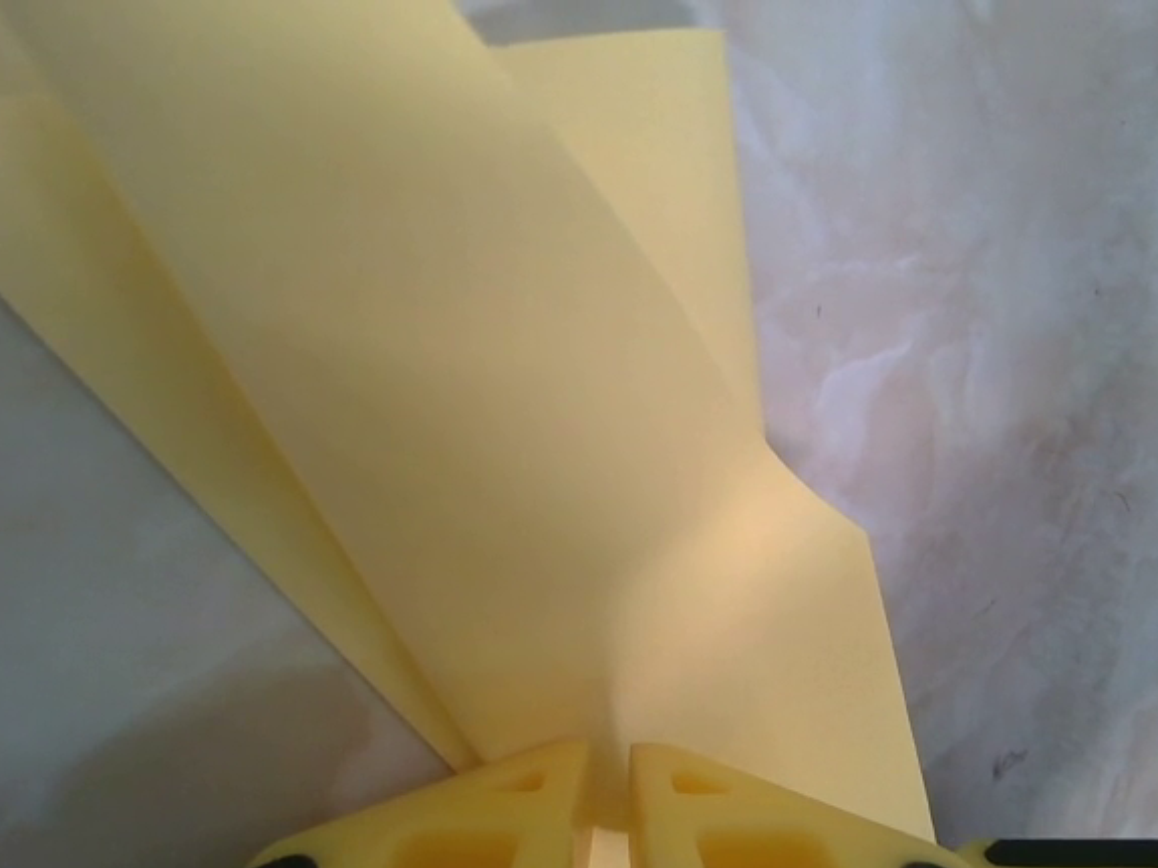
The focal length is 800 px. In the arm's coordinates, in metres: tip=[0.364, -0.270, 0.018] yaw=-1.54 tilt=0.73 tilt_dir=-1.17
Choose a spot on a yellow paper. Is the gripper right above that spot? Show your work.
Yellow paper: pixel (476, 403)
Going straight down, the gripper lands at: (610, 779)
Error right in the picture ~ -0.018 m
Error up in the picture ~ 0.046 m
Picture right, in the arm's axes = (cos(yaw), sin(yaw)) = (cos(-1.54), sin(-1.54)) = (0.031, -1.000)
Picture up, in the arm's axes = (-sin(yaw), cos(yaw)) = (1.000, 0.031)
Move = error right * picture right + error up * picture up = -0.018 * (0.031, -1.000) + 0.046 * (1.000, 0.031) = (0.045, 0.019) m
Goal = tip + move = (0.364, -0.270) + (0.045, 0.019) = (0.409, -0.251) m
Length of the move = sqrt(0.045**2 + 0.019**2) = 0.049 m
Lined up (within 0.02 m)? 0.049 >= 0.02, so no
